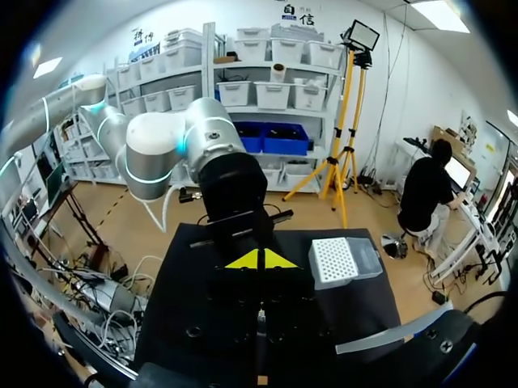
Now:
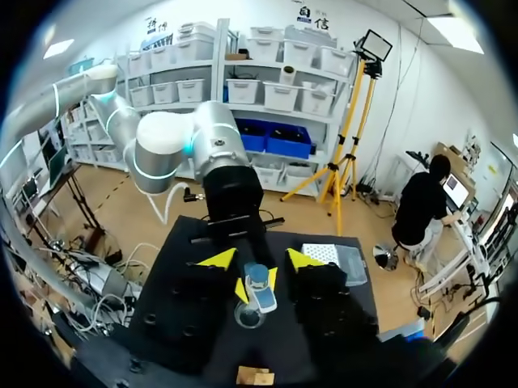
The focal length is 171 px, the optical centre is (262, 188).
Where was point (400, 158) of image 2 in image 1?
[398, 145]
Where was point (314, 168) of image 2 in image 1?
[313, 164]
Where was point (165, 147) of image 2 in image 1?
[156, 147]
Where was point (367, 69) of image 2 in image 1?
[357, 60]
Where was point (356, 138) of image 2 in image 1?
[352, 130]
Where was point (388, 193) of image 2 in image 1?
[390, 182]
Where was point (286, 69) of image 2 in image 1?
[275, 67]
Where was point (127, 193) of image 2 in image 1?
[127, 207]
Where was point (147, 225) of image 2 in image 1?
[150, 237]
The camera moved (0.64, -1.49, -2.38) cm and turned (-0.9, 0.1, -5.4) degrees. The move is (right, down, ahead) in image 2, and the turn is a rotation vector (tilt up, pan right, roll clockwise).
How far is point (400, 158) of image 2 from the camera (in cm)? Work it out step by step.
Match in image 1: (398, 145)
Lens distortion: too large to triangulate
Depth by eye: about 162.7 cm
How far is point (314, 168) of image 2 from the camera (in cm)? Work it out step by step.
Match in image 1: (313, 164)
Lens distortion: small
With the camera's turn undone = (313, 164) rotated by (0.9, -0.1, 5.4) degrees = (315, 166)
Parallax in y = 166 - 168 = -2 px, too small to triangulate
Depth by eye: about 204.9 cm
